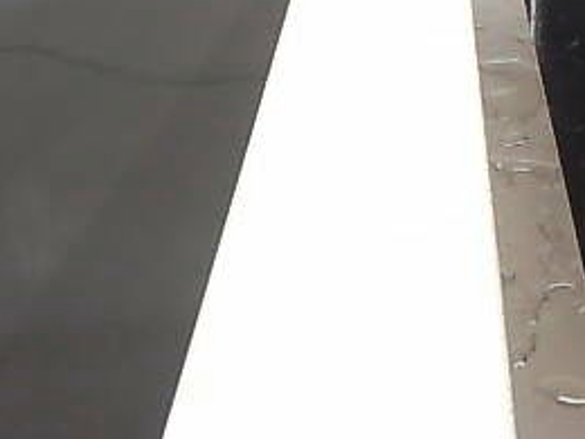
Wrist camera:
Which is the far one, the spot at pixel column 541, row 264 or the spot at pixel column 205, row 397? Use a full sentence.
Checking the spot at pixel column 541, row 264 against the spot at pixel column 205, row 397, the farther from the camera turns out to be the spot at pixel column 541, row 264.
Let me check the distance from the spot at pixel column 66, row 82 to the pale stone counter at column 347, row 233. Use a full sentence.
As the crow flies, the spot at pixel column 66, row 82 to the pale stone counter at column 347, row 233 is 425 mm.
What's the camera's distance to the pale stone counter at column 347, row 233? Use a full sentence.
The camera depth at the pale stone counter at column 347, row 233 is 309 mm.
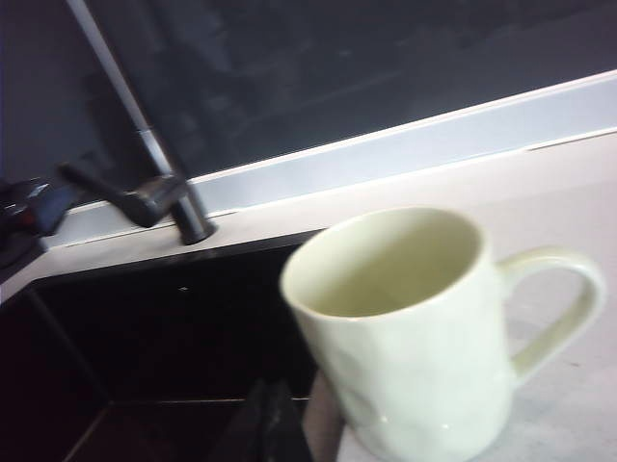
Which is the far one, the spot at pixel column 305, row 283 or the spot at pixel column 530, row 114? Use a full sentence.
Checking the spot at pixel column 305, row 283 against the spot at pixel column 530, row 114, the farther from the camera turns out to be the spot at pixel column 530, row 114.
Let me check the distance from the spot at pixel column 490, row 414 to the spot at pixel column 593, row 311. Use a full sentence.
As the crow flies, the spot at pixel column 490, row 414 to the spot at pixel column 593, row 311 is 58 mm.
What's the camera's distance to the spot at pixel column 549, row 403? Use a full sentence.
The camera depth at the spot at pixel column 549, row 403 is 202 mm.
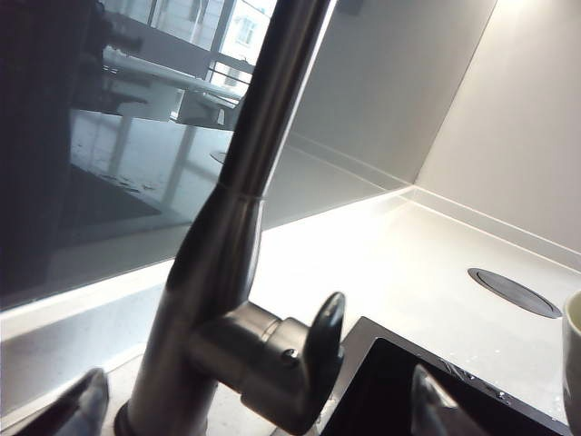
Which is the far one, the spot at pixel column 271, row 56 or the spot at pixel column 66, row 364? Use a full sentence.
Checking the spot at pixel column 271, row 56 against the spot at pixel column 66, row 364, the farther from the camera turns out to be the spot at pixel column 66, row 364.
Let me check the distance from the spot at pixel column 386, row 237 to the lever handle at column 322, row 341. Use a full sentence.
As the crow flies, the spot at pixel column 386, row 237 to the lever handle at column 322, row 341 is 705 mm.
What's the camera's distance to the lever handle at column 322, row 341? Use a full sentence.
The camera depth at the lever handle at column 322, row 341 is 119 mm.
